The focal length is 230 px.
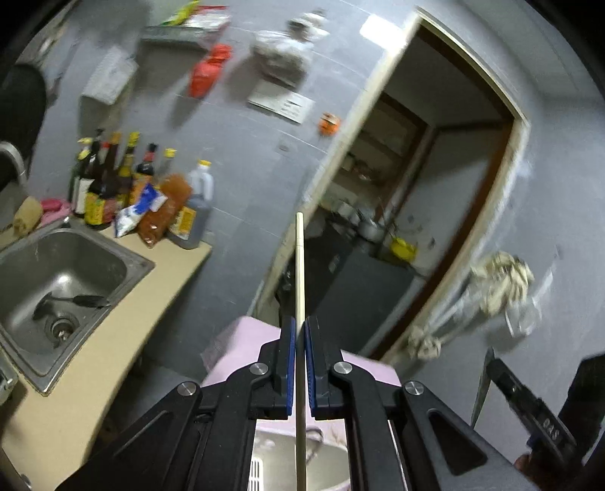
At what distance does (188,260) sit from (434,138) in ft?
6.81

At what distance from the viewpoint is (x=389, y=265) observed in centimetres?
121.2

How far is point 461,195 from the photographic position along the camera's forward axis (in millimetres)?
1121

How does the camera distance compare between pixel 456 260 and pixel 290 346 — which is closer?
pixel 290 346

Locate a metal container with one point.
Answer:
(325, 465)

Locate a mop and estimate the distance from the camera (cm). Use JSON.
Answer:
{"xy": [492, 295], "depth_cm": 65.6}

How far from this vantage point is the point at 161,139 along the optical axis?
56.1cm

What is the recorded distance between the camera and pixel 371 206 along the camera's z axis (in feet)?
6.51

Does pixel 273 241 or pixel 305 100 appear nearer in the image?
pixel 305 100

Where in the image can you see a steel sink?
[57, 280]

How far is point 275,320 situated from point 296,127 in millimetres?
1469

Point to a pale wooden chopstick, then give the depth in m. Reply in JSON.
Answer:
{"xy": [300, 272], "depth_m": 0.146}

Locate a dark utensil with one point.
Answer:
(87, 301)

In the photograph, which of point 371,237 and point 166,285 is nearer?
point 166,285

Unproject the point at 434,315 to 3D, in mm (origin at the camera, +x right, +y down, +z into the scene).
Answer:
(597, 229, 886)

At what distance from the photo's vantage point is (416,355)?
0.85 m

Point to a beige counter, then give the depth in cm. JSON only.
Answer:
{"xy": [125, 325], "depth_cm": 30.8}

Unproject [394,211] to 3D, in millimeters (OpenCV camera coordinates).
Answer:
(818, -442, 1850)

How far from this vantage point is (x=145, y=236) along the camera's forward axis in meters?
0.53

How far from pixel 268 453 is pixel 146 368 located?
100.2cm

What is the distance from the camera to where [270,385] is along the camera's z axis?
0.07 meters

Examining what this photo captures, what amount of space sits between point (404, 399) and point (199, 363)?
108.5 cm

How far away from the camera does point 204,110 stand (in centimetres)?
54.2
